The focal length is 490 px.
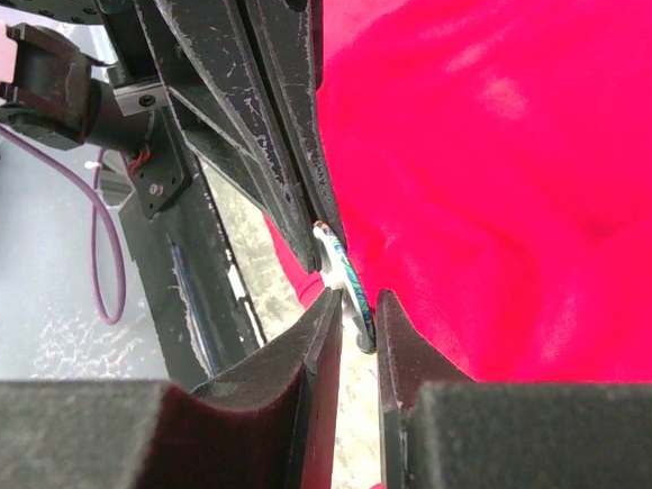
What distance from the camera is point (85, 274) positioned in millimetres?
587

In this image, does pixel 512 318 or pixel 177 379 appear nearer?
pixel 512 318

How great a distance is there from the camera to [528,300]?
252mm

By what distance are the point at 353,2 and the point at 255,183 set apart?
0.26 meters

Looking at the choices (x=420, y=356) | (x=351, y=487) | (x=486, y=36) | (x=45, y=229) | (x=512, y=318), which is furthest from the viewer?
(x=45, y=229)

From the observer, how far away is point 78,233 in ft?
2.01

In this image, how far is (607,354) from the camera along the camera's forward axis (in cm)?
21.8

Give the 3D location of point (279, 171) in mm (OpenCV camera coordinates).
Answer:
(-13, -22, 146)

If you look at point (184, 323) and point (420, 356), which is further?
point (184, 323)

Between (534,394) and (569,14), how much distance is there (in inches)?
12.04

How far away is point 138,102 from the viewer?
0.623 ft

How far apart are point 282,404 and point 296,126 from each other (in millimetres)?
100

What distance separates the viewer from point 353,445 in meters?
0.34

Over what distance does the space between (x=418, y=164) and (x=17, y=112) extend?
0.33m

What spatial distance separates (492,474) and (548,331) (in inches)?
9.05

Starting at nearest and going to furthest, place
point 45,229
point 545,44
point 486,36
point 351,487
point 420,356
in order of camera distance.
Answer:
point 420,356 → point 545,44 → point 486,36 → point 351,487 → point 45,229

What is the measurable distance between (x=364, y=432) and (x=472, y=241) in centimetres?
15.3

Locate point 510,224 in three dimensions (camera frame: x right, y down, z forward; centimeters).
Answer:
(10.9, -1.2, 27.7)

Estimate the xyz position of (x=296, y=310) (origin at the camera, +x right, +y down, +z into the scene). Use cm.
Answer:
(-2.2, 5.1, 38.4)

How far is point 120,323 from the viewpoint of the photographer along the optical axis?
53.0 centimetres

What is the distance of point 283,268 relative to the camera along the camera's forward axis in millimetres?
388

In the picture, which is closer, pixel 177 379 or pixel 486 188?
pixel 486 188

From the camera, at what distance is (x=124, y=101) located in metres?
0.19
